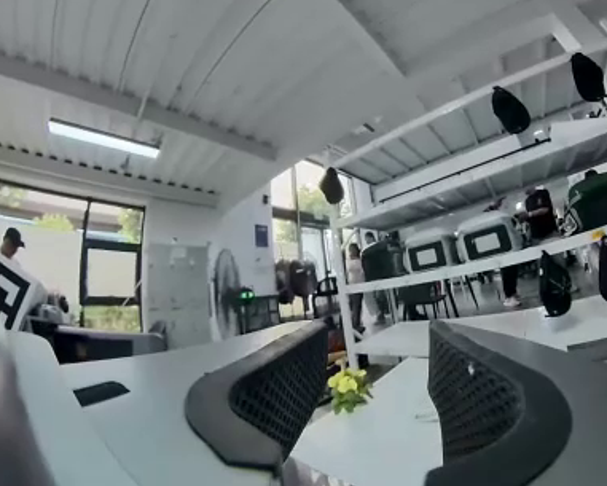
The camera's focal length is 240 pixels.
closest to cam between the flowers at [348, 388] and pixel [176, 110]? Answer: the flowers at [348, 388]
